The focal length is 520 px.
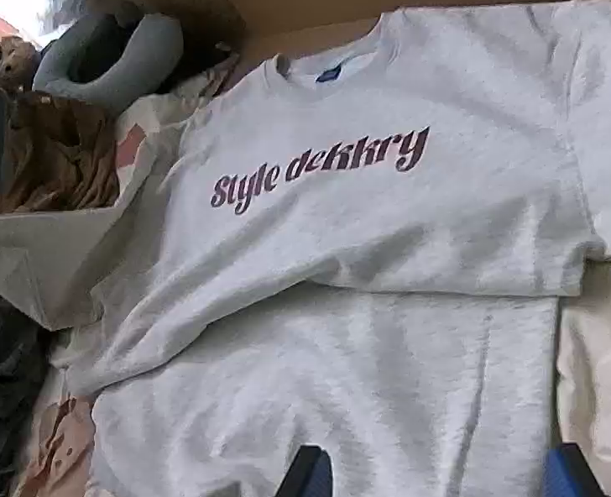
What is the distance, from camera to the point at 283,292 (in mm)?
440

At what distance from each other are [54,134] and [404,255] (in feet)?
2.288

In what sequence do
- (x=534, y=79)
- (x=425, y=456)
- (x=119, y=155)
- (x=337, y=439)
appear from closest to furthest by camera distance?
1. (x=425, y=456)
2. (x=337, y=439)
3. (x=534, y=79)
4. (x=119, y=155)

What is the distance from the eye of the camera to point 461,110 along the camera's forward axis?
42.2 cm

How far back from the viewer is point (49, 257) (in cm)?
60.7

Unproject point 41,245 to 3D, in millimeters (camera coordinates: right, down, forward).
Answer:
(-338, -15, 597)

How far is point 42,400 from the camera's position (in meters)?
0.673

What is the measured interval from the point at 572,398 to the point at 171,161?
0.603 metres

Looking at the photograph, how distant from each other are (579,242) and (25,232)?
0.599 meters

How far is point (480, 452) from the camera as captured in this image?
10.31 inches

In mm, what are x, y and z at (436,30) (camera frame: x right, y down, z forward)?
(121, -226, 487)

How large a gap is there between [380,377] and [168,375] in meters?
0.248

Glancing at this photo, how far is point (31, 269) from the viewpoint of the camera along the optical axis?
1.968 feet

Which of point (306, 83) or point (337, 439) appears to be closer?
point (337, 439)

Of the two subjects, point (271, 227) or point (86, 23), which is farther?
point (86, 23)

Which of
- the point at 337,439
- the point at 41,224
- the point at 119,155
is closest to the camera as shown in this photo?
the point at 337,439

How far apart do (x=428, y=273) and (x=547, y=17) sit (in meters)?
0.285

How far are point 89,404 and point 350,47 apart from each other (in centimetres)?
52.7

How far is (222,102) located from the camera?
698mm

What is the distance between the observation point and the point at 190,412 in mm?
447

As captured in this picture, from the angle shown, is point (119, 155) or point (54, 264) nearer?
point (54, 264)

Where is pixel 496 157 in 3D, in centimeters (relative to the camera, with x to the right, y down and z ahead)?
(14.1, -7.2, 37.1)

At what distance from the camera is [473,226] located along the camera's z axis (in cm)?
33.0
